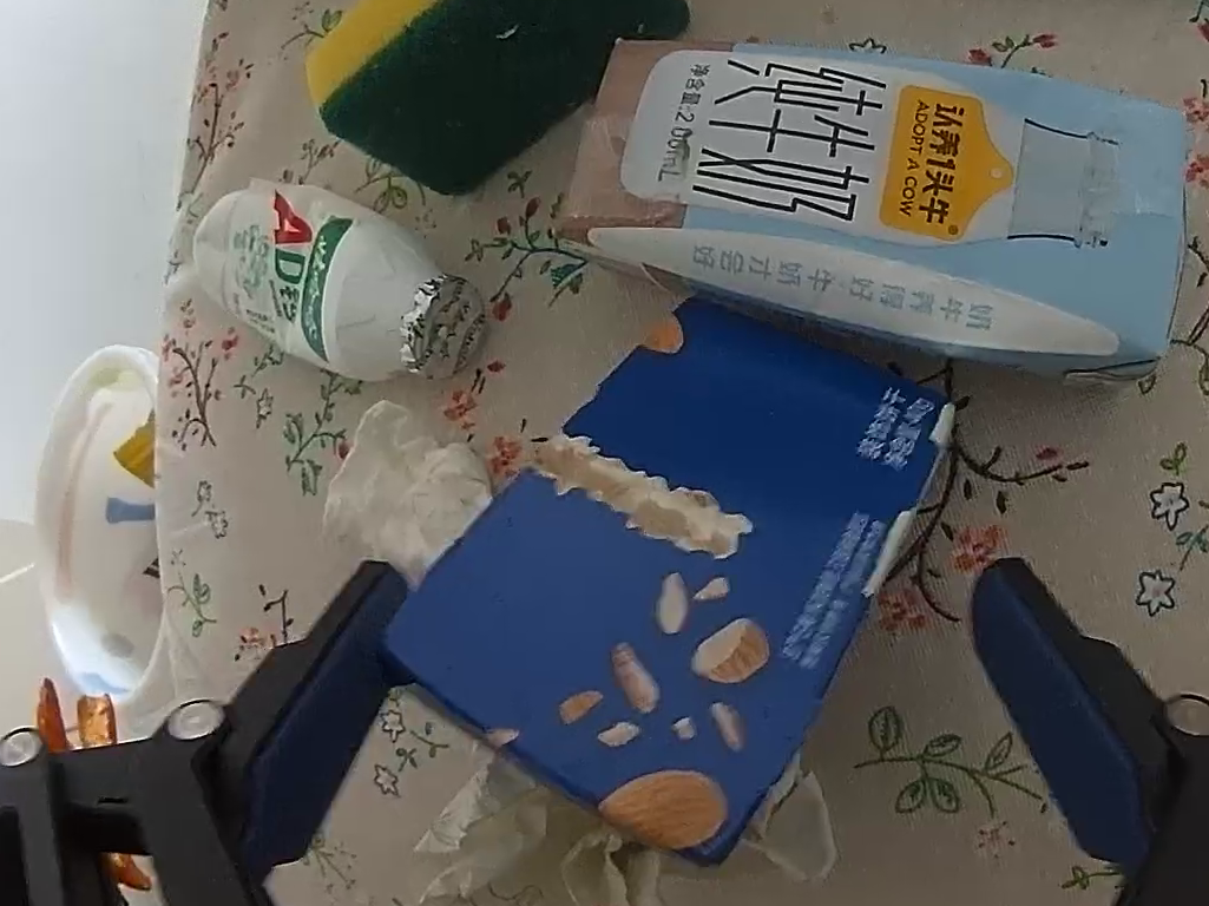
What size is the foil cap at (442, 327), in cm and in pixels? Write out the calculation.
Real size: about 2.5 cm
Opposite edges: (420, 374), (465, 279)
Size in pixels = sqrt((465 - 420)^2 + (374 - 279)^2) = 105 px
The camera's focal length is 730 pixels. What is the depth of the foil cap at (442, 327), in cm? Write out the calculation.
Distance = focal length * real size / size in pixels = 730 * 2.5 / 105 = 17.4 cm
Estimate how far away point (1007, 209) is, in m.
0.117
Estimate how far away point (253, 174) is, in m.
0.235
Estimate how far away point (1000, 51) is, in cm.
15.6
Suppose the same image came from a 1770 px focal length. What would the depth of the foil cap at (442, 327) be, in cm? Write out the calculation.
Distance = focal length * real size / size in pixels = 1770 * 2.5 / 105 = 42.1 cm
